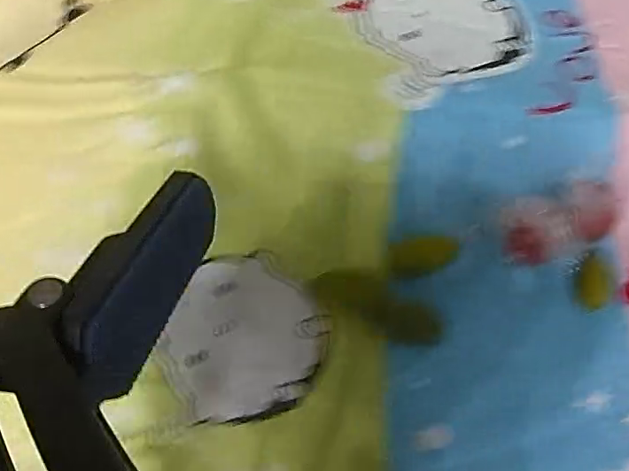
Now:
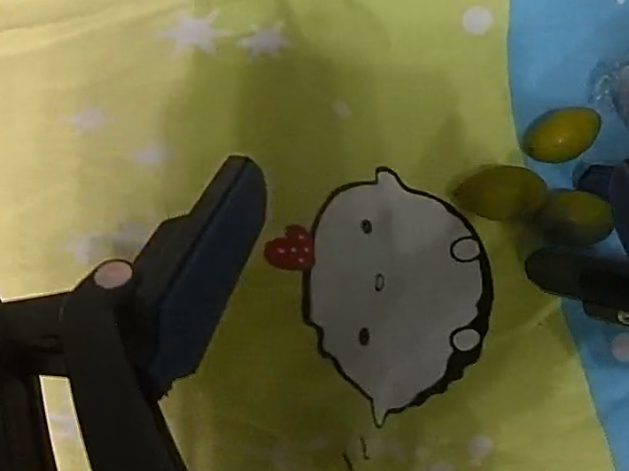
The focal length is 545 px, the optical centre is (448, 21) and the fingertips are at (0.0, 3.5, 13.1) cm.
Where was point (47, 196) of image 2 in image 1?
[26, 220]
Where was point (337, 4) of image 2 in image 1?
[246, 126]
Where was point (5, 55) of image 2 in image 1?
[15, 121]
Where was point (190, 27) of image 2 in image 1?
[137, 127]
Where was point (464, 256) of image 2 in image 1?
[305, 333]
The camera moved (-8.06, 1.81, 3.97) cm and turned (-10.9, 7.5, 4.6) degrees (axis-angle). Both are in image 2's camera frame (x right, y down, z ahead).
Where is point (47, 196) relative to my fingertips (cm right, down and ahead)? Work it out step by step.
Match in image 1: (26, 220)
Lens distortion: too large to triangulate
Depth by eye ≈ 11.5 cm
Right of the camera ≈ -11.1 cm
Down from the camera ≈ 4.9 cm
Offset = (right, down, depth) - fingertips = (-11.1, 4.9, 11.5) - (0.0, 3.5, 13.1) = (-11.1, 1.4, -1.6) cm
Is that point where the fingertips would close? no
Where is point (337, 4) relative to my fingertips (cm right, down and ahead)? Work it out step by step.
Match in image 1: (246, 126)
Lens distortion: too large to triangulate
Depth by eye ≈ 18.4 cm
Right of the camera = (x - centre x) · depth / focal length = (337 - 448) · 18.4 / 545 = -3.7 cm
Down from the camera = (y - centre y) · depth / focal length = (4 - 21) · 18.4 / 545 = -0.6 cm
Offset = (right, down, depth) - fingertips = (-3.7, -0.6, 18.4) - (0.0, 3.5, 13.1) = (-3.7, -4.1, 5.3) cm
Is that point where the fingertips would close? no
